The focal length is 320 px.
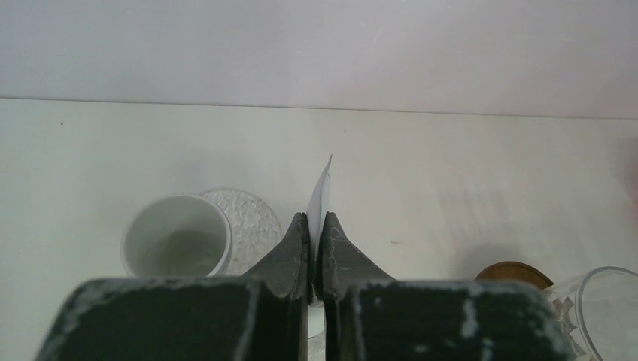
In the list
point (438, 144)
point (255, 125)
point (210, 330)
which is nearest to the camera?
point (210, 330)

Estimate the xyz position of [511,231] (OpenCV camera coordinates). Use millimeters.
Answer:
(217, 57, 366)

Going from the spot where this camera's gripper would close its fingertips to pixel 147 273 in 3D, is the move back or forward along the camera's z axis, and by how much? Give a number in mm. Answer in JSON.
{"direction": "forward", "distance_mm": 70}

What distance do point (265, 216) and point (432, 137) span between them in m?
0.238

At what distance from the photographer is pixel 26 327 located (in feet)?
0.821

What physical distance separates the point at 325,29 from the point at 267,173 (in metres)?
0.156

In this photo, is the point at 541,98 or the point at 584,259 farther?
the point at 541,98

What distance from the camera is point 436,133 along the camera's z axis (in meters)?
0.419

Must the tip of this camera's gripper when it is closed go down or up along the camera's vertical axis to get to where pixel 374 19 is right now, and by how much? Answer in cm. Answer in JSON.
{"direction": "up", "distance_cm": 17.1}

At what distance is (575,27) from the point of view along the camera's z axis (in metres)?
0.333

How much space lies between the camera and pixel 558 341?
0.031 meters

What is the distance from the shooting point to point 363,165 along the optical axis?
37.7 cm

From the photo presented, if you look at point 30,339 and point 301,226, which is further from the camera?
point 30,339

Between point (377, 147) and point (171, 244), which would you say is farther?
point (377, 147)

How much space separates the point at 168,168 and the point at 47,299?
0.148m

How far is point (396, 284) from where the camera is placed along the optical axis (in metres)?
0.034

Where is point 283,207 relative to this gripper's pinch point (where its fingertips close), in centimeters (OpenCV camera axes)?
(-3.7, 1.0, 18.5)

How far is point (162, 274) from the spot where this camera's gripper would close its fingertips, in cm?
17.7

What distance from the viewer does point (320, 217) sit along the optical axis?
12.3cm

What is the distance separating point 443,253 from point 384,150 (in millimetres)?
135

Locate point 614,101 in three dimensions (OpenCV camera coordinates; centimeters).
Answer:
(41.5, -11.2, 45.2)

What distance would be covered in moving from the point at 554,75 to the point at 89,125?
0.542m

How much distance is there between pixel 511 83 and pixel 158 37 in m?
0.402

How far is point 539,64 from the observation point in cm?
37.4

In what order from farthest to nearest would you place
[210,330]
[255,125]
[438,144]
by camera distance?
1. [438,144]
2. [255,125]
3. [210,330]

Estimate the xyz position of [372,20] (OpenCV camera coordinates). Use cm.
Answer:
(4.8, -15.2, 30.4)

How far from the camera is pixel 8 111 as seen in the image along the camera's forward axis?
0.334 m
